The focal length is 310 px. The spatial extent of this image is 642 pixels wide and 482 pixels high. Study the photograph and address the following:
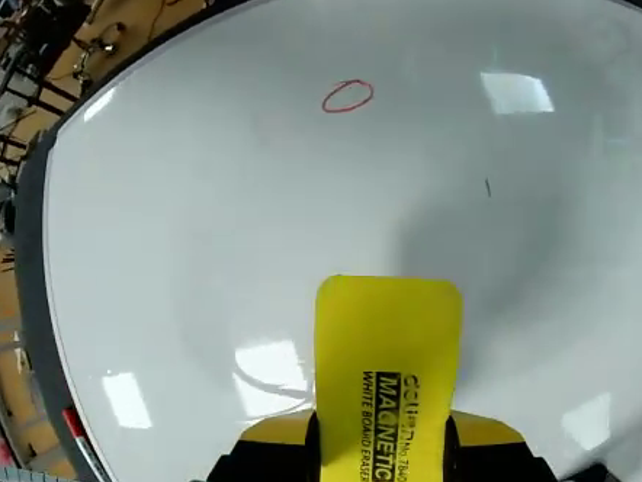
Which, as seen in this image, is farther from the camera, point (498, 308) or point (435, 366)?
point (498, 308)

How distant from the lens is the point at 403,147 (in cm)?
18.3

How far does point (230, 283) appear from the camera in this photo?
199mm

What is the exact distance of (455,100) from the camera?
0.179m

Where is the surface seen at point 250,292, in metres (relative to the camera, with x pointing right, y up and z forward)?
(-0.047, -0.032, 0.195)

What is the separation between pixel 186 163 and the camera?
8.53 inches

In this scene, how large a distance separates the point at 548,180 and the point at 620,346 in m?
0.141

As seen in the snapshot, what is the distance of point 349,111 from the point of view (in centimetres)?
19.3

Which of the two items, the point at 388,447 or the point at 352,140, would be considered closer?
the point at 388,447

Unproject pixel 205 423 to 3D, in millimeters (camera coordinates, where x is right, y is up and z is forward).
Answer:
(-97, -134, 196)

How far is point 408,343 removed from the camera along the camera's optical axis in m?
0.092

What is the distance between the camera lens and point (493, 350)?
15.9 cm

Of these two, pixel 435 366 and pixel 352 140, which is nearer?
pixel 435 366

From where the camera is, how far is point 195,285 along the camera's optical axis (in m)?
0.205

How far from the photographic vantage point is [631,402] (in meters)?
0.123

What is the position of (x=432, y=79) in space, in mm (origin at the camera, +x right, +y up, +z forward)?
(71, 117, 184)

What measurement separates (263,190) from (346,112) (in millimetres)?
75

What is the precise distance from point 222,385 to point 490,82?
0.289m

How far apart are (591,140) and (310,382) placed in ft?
0.894

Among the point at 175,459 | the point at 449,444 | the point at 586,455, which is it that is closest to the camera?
the point at 449,444

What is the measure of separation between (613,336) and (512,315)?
0.316 ft

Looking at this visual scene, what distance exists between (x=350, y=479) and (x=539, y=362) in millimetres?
150

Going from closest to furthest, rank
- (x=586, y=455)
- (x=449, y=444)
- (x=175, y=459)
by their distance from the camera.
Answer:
(x=449, y=444)
(x=586, y=455)
(x=175, y=459)
